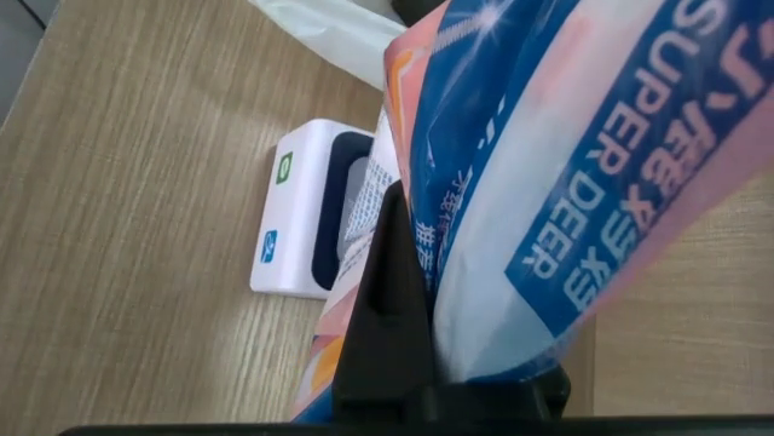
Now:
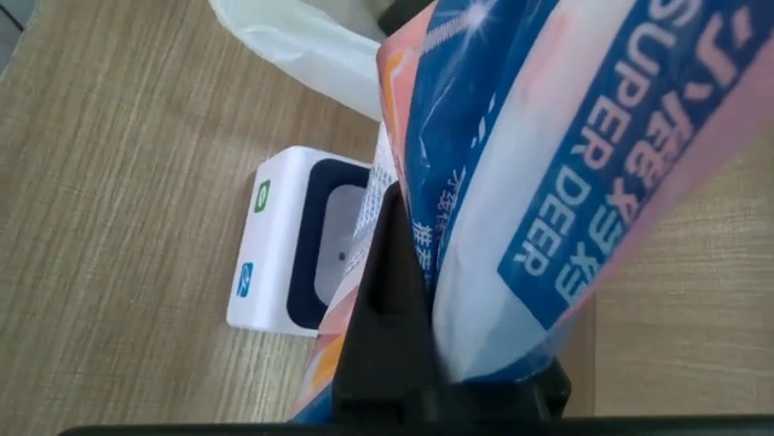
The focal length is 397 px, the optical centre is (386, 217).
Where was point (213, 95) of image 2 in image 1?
[235, 70]
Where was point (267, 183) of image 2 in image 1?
[290, 155]
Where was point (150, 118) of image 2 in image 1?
[176, 91]
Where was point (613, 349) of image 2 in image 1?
[613, 326]
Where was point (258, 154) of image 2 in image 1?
[278, 128]
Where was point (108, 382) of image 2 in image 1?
[141, 340]
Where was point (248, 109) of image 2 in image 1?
[268, 85]
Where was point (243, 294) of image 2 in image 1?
[267, 260]
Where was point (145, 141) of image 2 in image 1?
[172, 113]
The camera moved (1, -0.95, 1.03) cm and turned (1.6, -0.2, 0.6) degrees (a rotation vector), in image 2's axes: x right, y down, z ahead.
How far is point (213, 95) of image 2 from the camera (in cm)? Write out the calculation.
In image 1: (235, 70)
Lens distortion: small
Corrected for the turn = (235, 70) rotated by (-1.6, 0.2, -0.6) degrees = (237, 84)
Shift in x = 237 − 213 = 24 px
Pixels from centre = 237 − 386 = -149 px
Depth = (focal length × move right − pixels from centre × move ahead) / shift = (397 × 1 − (-149) × 1.03) / 24 = (397 − (-153.47)) / 24 = 550.47 / 24 = 22.9 cm
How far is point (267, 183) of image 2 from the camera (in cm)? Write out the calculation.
In image 1: (290, 155)
Lens distortion: small
Corrected for the turn = (290, 155) rotated by (-1.6, 0.2, -0.6) degrees = (291, 167)
Shift in x = 291 − 267 = 24 px
Pixels from centre = 291 − 386 = -95 px
Depth = (focal length × move right − pixels from centre × move ahead) / shift = (397 × 1 − (-95) × 1.03) / 24 = (397 − (-97.85)) / 24 = 494.85 / 24 = 20.6 cm
